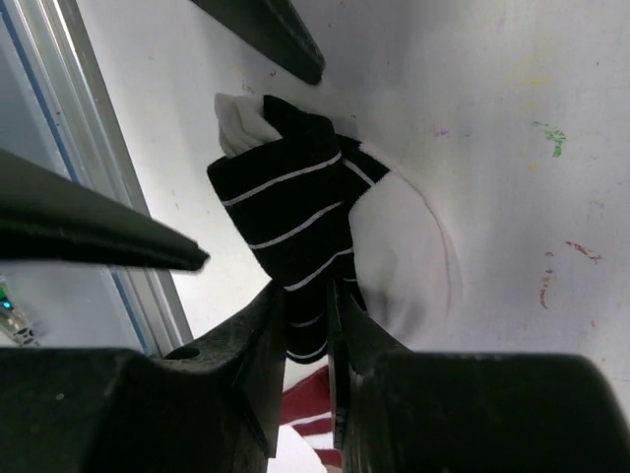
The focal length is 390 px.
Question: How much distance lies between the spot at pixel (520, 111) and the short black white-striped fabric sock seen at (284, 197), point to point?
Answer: 6.8cm.

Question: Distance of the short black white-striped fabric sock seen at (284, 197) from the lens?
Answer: 11.6cm.

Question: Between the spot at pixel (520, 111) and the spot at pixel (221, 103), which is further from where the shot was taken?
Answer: The spot at pixel (221, 103).

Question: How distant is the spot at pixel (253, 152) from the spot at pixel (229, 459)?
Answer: 7.7cm.

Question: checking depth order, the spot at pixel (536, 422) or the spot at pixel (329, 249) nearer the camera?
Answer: The spot at pixel (536, 422).

